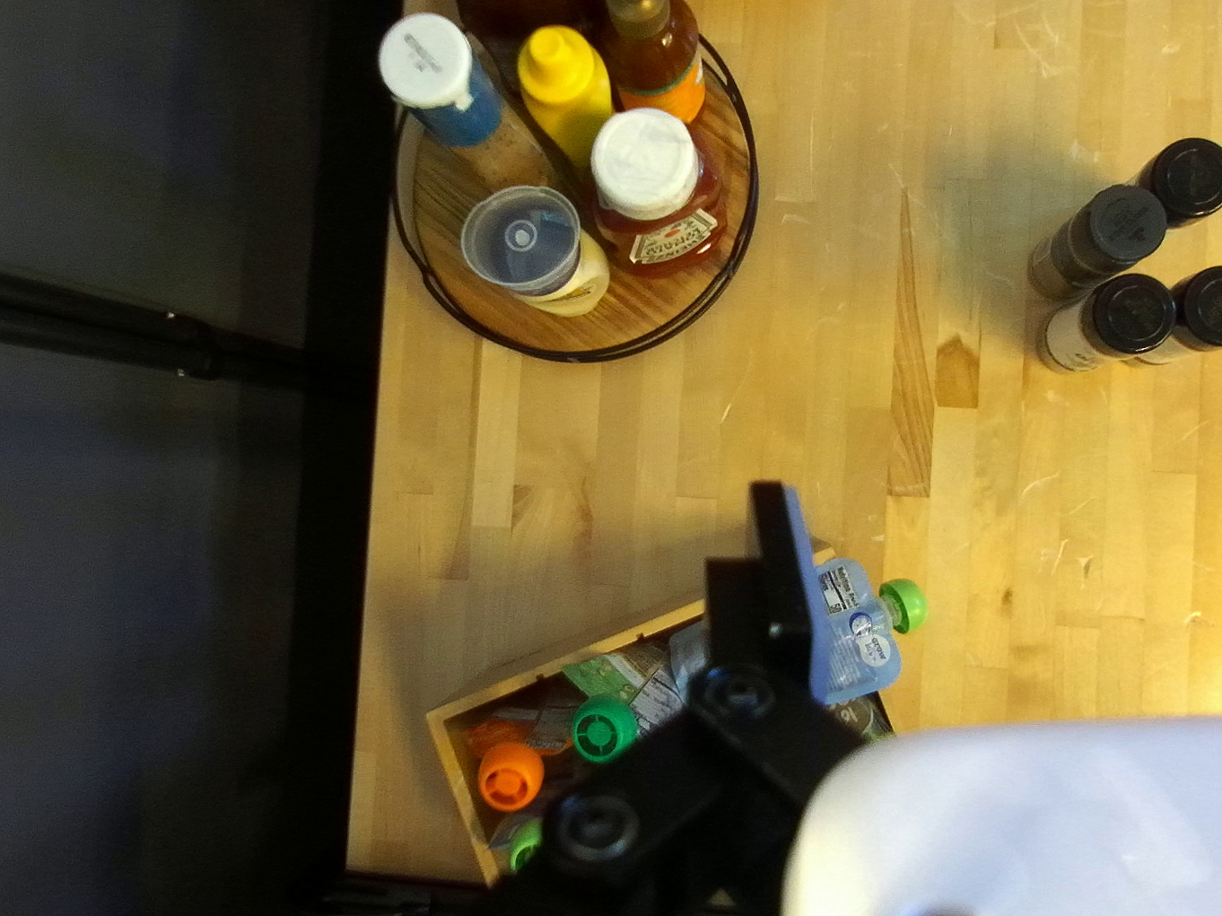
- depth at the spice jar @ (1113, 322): 517 mm.
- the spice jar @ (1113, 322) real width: 41 mm.
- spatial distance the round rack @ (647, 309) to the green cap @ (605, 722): 271 mm.
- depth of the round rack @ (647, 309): 624 mm.
